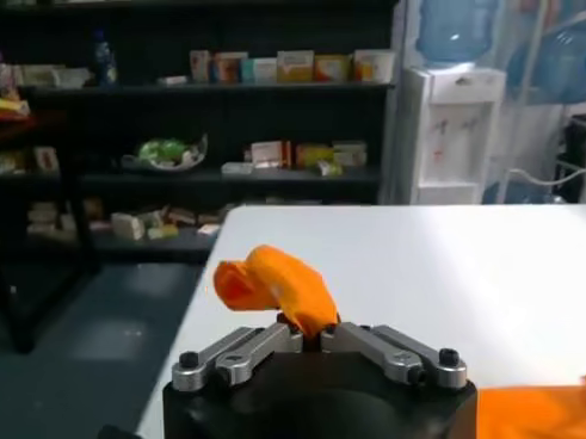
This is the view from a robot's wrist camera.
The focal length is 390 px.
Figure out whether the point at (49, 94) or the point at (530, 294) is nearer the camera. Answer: point at (530, 294)
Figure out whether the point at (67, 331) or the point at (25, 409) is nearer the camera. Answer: point at (25, 409)
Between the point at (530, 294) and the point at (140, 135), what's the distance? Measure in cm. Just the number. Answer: 185
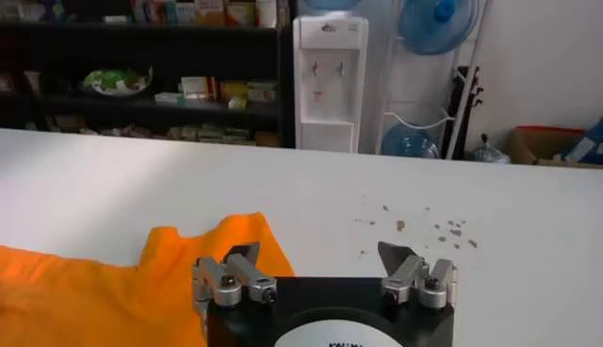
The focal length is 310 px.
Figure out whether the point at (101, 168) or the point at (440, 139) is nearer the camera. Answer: point at (101, 168)
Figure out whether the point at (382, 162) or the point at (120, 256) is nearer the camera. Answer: point at (120, 256)
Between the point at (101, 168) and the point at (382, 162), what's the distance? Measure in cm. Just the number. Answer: 40
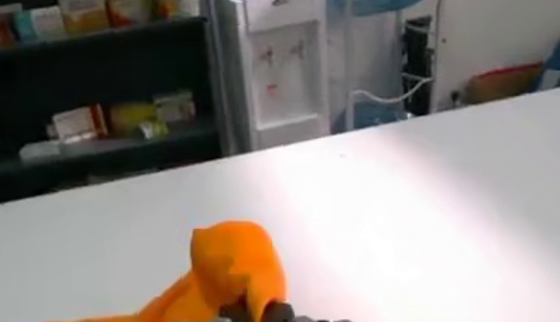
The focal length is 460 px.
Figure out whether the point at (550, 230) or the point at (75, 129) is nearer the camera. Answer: point at (550, 230)
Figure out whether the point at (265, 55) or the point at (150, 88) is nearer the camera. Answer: point at (265, 55)
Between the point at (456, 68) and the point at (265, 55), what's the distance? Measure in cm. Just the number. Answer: 110
